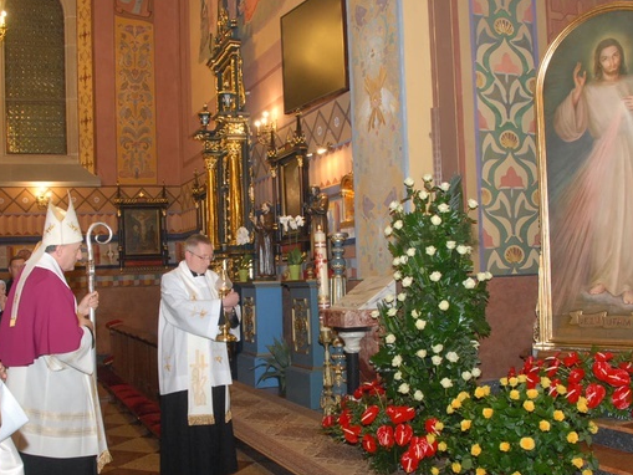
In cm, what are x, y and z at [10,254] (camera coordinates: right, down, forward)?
(-590, 32, 1350)

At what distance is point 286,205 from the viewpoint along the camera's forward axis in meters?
8.71

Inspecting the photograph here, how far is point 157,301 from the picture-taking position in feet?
45.9

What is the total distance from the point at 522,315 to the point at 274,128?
471 cm

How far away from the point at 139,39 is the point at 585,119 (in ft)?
37.3

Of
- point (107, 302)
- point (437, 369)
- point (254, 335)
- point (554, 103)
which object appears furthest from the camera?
point (107, 302)

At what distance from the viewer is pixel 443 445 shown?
4.05 meters

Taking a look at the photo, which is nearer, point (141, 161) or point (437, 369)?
point (437, 369)

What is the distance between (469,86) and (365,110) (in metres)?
0.94

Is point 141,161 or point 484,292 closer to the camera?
point 484,292

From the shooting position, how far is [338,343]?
18.3 feet

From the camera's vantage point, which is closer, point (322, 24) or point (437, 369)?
point (437, 369)

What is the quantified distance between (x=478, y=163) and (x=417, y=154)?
499 millimetres

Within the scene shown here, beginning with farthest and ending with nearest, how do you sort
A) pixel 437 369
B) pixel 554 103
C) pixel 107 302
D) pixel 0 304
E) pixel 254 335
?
pixel 107 302
pixel 254 335
pixel 0 304
pixel 554 103
pixel 437 369

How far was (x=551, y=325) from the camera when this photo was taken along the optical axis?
5.24m

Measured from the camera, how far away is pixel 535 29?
6.02 meters

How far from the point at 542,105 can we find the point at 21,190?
36.5ft

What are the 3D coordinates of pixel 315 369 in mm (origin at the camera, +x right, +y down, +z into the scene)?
(-12, 1258, 6712)

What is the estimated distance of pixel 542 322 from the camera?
5280 millimetres

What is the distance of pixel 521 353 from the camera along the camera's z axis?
215 inches

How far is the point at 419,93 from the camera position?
18.7 feet

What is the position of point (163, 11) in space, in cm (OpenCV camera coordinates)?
(-315, -464, 1469)

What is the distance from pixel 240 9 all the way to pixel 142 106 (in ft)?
14.6
